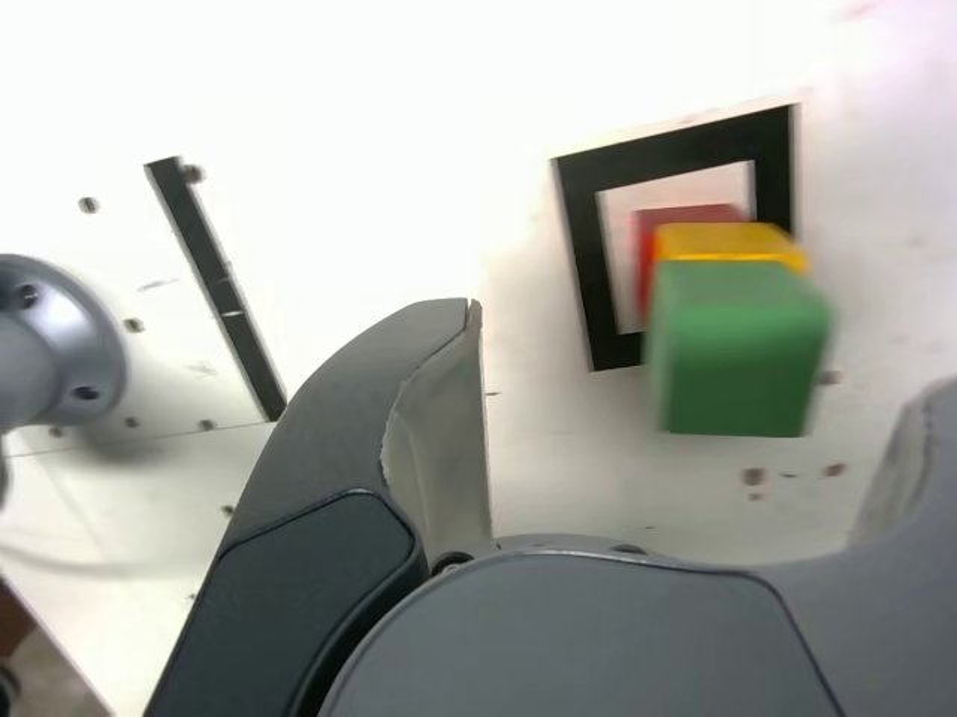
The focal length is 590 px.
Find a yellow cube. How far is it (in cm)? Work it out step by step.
Position in the image: (749, 239)
Opposite edges: (657, 237), (800, 249)
Size in the image = √((800 - 657)² + (249 - 237)²) = 144 px
True size ≈ 4.6 cm
Distance = focal length · true size / size in the image = 590 · 4.6 / 144 = 18.8 cm
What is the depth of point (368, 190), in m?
0.27
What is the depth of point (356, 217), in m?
0.28
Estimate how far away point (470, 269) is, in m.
0.28
